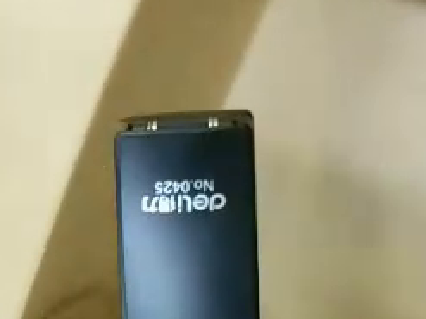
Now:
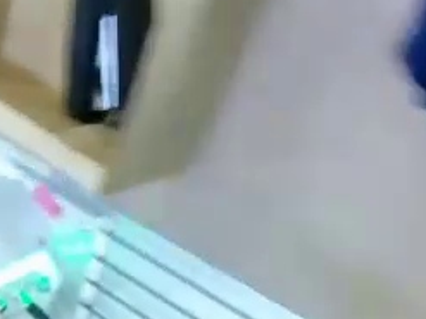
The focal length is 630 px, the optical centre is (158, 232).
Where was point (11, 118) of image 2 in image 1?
out of view
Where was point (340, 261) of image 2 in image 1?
out of view
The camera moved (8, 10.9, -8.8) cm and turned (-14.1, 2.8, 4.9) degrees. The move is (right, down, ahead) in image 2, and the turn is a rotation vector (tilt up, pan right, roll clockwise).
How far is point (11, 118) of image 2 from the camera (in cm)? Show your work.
Match in image 1: out of view, so can't triangulate
Estimated depth ≈ 33.7 cm
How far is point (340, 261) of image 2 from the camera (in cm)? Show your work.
Match in image 1: out of view, so can't triangulate
Estimated depth ≈ 33.7 cm
